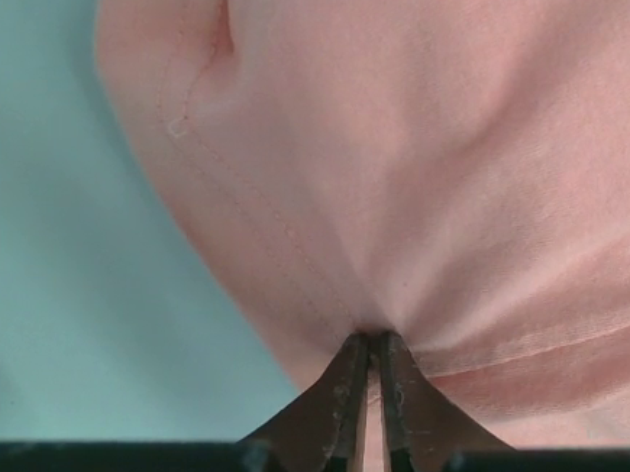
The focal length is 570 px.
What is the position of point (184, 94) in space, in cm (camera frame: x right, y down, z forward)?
(-2.9, -3.1, 13.2)

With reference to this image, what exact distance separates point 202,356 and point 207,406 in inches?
0.72

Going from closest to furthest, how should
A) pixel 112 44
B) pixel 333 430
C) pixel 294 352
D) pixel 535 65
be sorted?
pixel 333 430, pixel 535 65, pixel 112 44, pixel 294 352

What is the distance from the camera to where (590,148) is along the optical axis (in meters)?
0.11

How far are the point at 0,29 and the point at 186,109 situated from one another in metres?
0.05

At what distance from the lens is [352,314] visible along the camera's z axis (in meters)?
0.15

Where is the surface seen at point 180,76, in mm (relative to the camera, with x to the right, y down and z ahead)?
(-29, -35, 131)

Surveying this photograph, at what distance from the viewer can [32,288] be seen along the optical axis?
16.8 cm

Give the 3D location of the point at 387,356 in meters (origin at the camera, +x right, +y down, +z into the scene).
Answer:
(0.016, 0.027, 0.124)

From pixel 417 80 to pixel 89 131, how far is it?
0.264 ft

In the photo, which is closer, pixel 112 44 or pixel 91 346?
pixel 112 44

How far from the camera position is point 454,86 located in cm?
11.6

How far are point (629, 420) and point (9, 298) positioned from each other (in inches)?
6.88

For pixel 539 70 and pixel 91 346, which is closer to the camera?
pixel 539 70

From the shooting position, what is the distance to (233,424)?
0.572 feet

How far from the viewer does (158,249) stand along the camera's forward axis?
0.509 ft

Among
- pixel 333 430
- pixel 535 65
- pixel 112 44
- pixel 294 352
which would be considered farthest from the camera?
pixel 294 352

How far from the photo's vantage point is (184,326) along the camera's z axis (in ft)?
0.54

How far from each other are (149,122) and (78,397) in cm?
9.7

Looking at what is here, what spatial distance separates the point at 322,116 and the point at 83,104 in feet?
0.19

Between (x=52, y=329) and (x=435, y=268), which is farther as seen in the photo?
(x=52, y=329)

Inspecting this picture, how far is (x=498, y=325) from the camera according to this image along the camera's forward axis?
0.13m

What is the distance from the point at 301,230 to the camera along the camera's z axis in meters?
0.14
